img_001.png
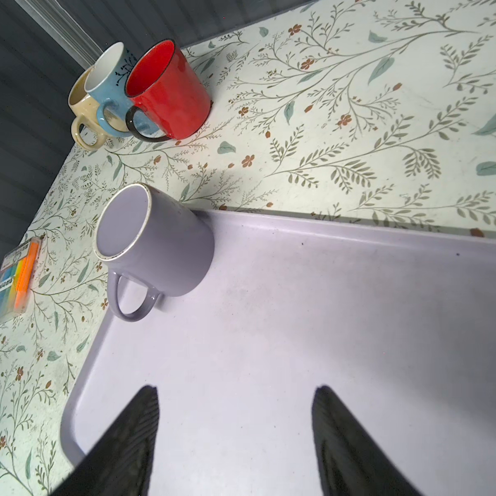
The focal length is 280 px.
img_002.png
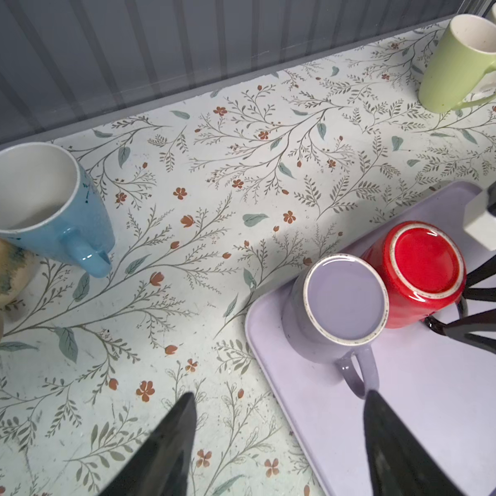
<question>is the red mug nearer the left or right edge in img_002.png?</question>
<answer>right</answer>
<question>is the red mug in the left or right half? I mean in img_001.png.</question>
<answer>left</answer>
